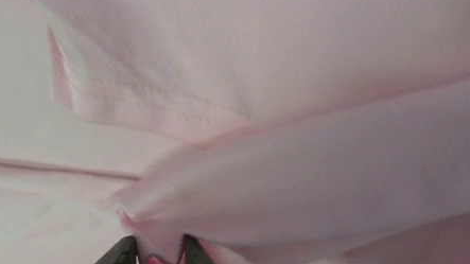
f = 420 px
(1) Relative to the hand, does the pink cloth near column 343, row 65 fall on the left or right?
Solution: right
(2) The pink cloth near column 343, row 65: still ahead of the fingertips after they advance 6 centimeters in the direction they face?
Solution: Nope
